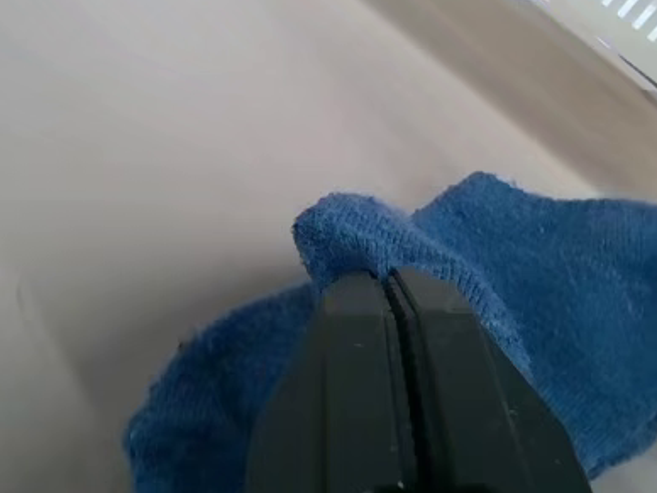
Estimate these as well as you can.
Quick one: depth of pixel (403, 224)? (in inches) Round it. 5 inches
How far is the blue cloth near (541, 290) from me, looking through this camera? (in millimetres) 171 millimetres
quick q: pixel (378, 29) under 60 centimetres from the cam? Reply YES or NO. YES
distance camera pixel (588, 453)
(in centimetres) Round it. 15 centimetres
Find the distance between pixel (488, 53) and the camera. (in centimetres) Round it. 39 centimetres
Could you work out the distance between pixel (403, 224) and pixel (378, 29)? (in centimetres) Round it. 23 centimetres
